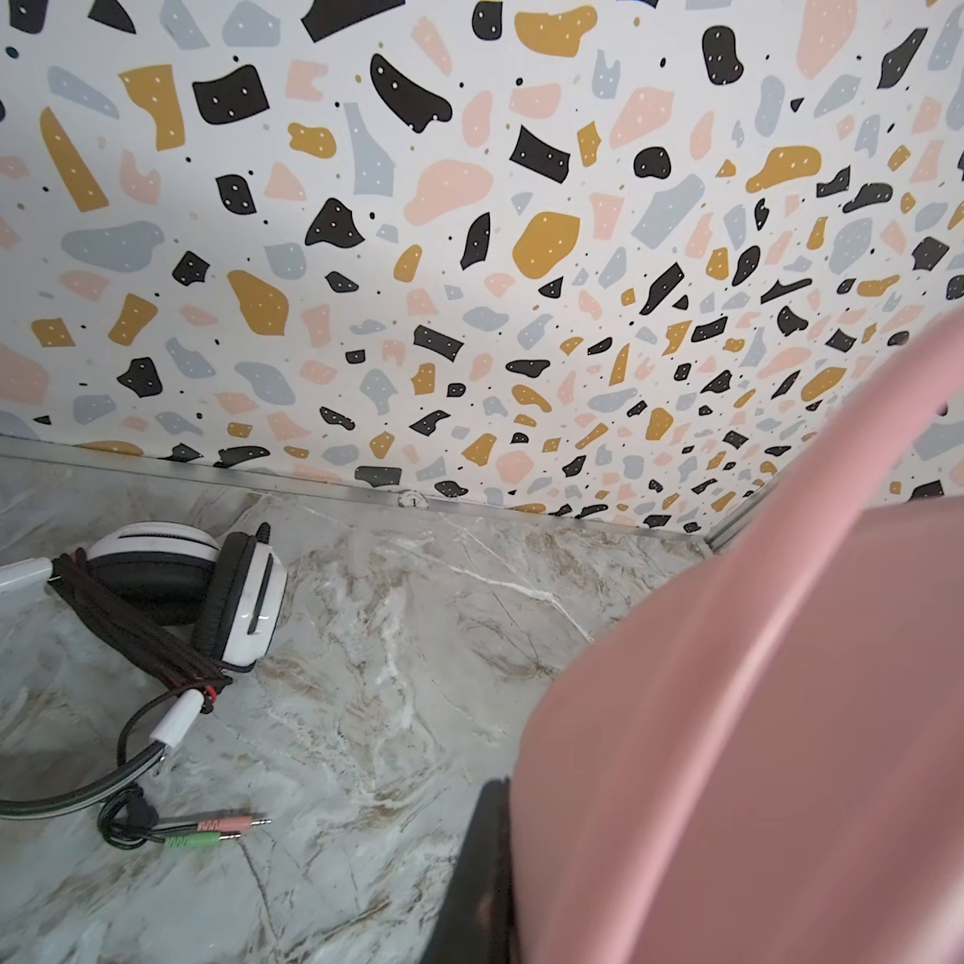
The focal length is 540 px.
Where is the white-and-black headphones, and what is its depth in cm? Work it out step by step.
Position in the image: (154, 577)
Edges: (54, 558), (135, 806)
Size in pixels = sqrt((135 - 54)**2 + (806 - 558)**2) = 261 px
Real size ~ 16.8 cm
Depth = focal length * real size / size in pixels = 540 * 16.8 / 261 = 34.8 cm
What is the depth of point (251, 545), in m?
0.423
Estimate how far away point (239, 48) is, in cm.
33.2
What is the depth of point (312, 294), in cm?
46.6
